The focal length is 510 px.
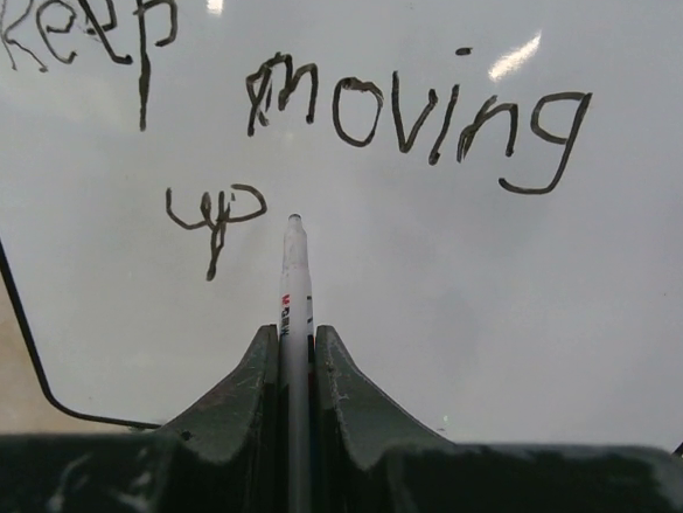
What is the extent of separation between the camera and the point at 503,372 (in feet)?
0.959

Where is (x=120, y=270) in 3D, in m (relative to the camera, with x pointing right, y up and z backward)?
(-0.118, -0.007, -0.262)

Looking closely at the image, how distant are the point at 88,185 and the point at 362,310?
0.150 m

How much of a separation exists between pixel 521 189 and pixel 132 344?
9.03 inches

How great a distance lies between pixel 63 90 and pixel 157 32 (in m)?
0.051

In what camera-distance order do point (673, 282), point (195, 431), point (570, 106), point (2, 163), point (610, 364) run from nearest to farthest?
point (195, 431), point (570, 106), point (2, 163), point (673, 282), point (610, 364)

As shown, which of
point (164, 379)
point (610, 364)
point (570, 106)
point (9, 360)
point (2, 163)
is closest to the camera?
point (570, 106)

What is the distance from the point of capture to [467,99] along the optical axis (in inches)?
8.07

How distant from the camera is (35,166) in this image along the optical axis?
22.9 cm

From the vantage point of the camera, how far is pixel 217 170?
22.7cm

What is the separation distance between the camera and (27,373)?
0.361 metres

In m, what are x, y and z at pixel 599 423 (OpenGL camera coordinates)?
(0.158, -0.103, -0.314)

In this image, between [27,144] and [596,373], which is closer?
[27,144]

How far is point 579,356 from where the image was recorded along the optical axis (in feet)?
0.926

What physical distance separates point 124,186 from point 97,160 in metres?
0.016

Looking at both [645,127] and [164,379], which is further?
[164,379]

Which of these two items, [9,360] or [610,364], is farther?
[9,360]

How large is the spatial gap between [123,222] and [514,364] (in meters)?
0.224

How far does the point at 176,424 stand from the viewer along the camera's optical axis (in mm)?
74

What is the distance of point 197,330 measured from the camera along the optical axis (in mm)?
284

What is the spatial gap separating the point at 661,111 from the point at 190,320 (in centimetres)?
24.3

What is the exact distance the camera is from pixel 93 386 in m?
0.318

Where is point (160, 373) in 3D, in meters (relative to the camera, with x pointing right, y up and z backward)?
(-0.113, -0.073, -0.307)
